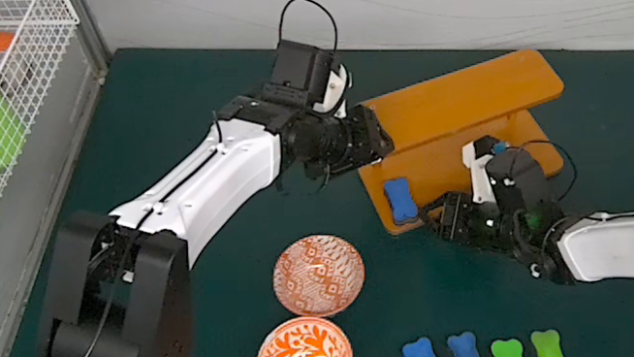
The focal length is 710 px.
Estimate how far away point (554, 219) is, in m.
0.829
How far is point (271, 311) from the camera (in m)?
0.898
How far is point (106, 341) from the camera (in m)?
0.500
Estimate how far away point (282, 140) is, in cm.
67.5
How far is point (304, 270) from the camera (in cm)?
95.7
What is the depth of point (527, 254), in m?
0.790
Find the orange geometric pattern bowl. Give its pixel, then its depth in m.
(316, 275), 0.959 m
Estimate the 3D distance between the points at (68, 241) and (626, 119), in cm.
89.1
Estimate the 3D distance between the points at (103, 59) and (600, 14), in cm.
86.7
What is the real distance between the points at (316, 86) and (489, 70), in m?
0.334
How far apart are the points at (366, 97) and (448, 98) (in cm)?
11.6
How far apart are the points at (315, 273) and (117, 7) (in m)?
0.579
